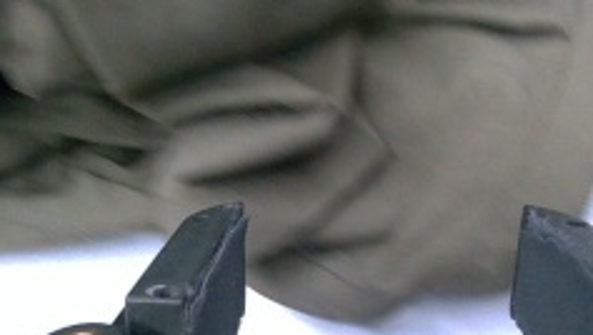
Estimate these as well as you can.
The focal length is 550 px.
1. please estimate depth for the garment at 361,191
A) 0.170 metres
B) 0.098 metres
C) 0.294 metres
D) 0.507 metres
A
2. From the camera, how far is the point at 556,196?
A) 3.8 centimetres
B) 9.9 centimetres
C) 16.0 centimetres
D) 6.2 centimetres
C
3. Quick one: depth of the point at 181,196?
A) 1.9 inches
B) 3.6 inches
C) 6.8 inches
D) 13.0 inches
C
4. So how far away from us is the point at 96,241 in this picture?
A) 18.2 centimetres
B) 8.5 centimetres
A
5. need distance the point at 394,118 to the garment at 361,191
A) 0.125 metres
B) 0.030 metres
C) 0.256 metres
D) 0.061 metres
B
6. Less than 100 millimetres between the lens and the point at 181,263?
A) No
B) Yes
B
